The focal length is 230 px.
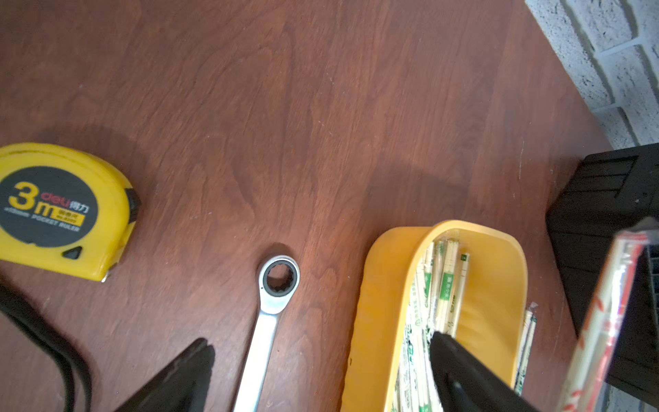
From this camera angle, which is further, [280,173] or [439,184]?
[439,184]

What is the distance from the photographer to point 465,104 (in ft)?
0.892

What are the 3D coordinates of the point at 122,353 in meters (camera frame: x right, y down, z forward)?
(-0.123, 0.082, 0.139)

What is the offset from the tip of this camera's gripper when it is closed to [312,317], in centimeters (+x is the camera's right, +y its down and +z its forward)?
(-1.1, 3.5, 9.8)

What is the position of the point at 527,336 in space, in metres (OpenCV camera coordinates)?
(0.307, 0.182, 0.349)

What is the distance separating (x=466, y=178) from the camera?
10.93 inches

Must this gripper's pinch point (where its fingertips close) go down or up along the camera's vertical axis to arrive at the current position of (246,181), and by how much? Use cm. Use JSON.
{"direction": "up", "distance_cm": 6.9}

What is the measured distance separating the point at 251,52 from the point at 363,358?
0.235 meters

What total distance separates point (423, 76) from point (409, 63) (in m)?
0.021

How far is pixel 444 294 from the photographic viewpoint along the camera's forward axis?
9.76 inches

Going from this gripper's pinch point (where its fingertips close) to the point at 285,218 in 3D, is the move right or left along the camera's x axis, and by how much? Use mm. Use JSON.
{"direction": "left", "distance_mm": 32}

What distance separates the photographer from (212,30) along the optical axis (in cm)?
15.3

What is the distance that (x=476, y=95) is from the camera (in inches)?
11.00

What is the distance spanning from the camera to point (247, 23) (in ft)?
0.531

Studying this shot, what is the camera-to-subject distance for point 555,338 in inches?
15.83

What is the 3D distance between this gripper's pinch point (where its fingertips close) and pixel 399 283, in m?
0.090

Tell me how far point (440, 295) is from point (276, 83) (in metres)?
0.249

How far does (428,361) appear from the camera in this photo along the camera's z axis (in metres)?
0.235

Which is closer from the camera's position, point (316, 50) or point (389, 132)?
point (316, 50)

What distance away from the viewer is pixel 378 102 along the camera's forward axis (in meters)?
0.215

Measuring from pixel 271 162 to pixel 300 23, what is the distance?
104 mm

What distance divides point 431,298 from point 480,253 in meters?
0.070

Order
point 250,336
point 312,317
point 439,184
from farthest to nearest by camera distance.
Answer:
point 439,184, point 312,317, point 250,336

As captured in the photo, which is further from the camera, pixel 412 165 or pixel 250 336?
pixel 412 165

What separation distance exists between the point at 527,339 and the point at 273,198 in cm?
43.3

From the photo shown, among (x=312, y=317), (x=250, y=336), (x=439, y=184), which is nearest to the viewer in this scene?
(x=250, y=336)

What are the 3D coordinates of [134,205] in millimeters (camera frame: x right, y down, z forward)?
(-101, -2, 121)
